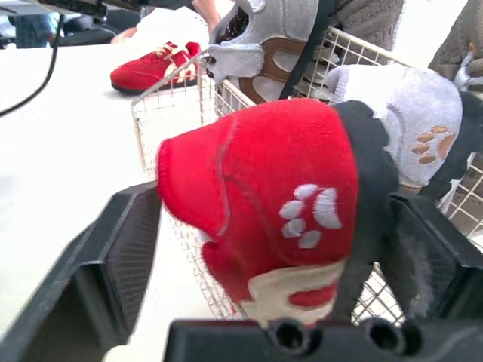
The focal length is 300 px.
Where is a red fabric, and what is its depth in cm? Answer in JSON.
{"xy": [229, 173], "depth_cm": 7.9}
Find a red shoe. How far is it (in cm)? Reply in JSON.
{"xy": [134, 77], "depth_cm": 48.4}
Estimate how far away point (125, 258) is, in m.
0.07
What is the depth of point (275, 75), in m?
0.22
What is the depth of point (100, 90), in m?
0.52
